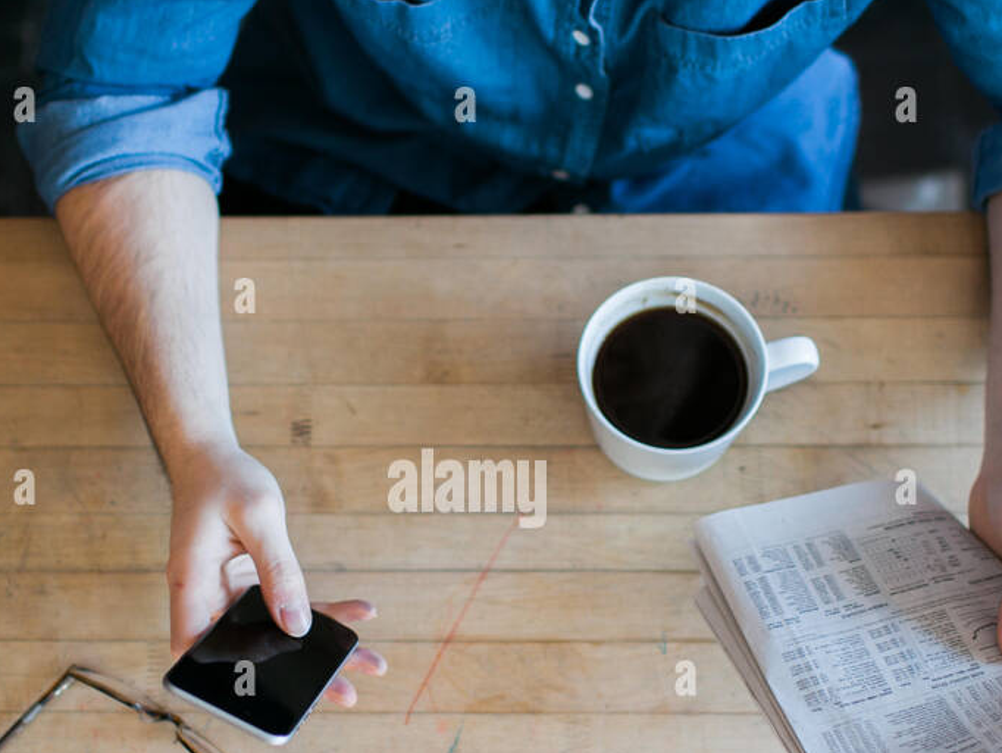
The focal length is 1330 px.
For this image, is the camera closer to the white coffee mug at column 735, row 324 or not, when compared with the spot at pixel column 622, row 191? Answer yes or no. yes
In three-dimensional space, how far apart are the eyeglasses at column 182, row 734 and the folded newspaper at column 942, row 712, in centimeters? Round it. roughly 40 centimeters
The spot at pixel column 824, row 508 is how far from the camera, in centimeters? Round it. roughly 75 centimeters
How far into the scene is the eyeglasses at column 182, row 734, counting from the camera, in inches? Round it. roughly 29 inches
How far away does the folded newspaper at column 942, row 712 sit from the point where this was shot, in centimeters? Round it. roughly 68 centimeters
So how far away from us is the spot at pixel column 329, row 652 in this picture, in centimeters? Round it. roughly 72 centimeters
